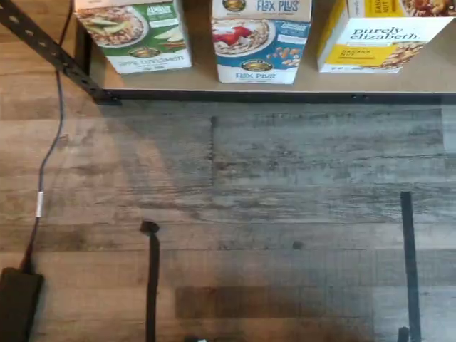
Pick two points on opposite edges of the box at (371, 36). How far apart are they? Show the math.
Actual size ≈ 16.1 cm
Opposite edges: (321, 36), (434, 36)
Size in the image = 434 - 321 = 113 px
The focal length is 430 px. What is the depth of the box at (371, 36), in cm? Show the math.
Depth = focal length * actual size / size in the image = 430 * 16.1 / 113 = 61.3 cm
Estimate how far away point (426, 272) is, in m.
0.76
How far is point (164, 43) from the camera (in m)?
0.63
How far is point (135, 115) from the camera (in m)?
0.81
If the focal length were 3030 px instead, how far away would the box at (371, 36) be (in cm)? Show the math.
Depth = focal length * actual size / size in the image = 3030 * 16.1 / 113 = 431.7 cm
